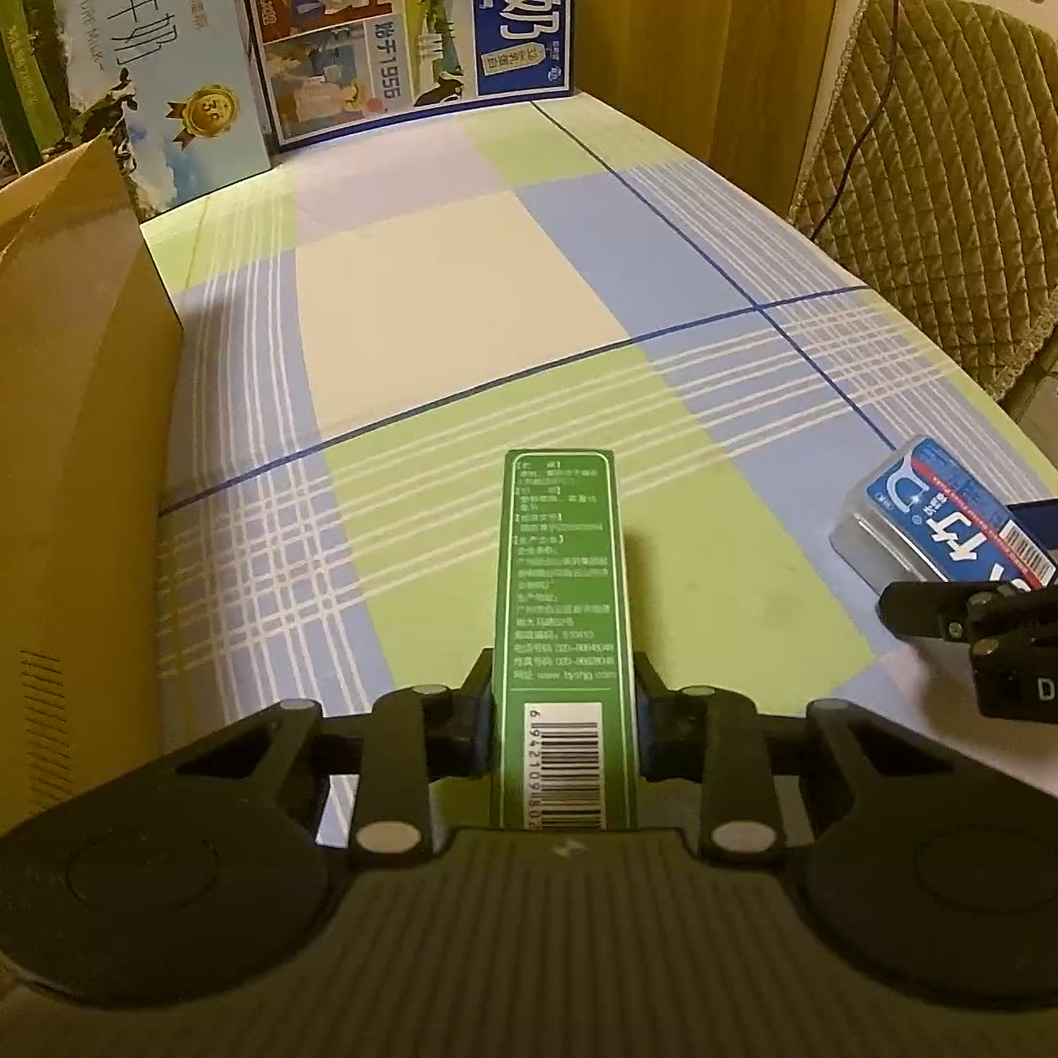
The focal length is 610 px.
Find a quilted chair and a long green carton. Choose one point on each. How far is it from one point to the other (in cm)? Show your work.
Quilted chair: pixel (972, 179), depth ≈ 50.5 cm
Long green carton: pixel (558, 587), depth ≈ 13.4 cm
Offset across the image ≈ 61.9 cm
Depth offset = 50.5 - 13.4 = 37.1 cm
Total distance = sqrt(offset across the image^2 + depth offset^2) = sqrt(61.9^2 + 37.1^2) = 72.2 cm
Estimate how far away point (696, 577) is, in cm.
20.5
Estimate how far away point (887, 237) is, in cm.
65.2
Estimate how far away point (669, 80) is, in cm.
60.4
